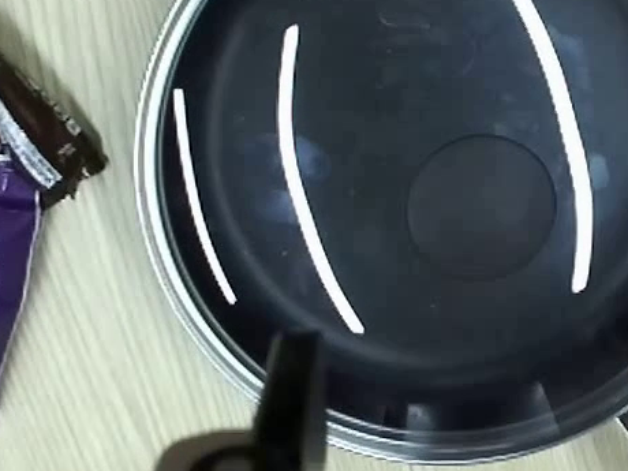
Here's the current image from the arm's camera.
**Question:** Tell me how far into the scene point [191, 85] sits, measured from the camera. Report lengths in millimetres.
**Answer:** 450 millimetres

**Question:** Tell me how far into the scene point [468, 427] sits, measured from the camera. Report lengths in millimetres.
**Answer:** 475 millimetres

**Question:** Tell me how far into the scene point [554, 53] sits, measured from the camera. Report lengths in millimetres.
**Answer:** 472 millimetres

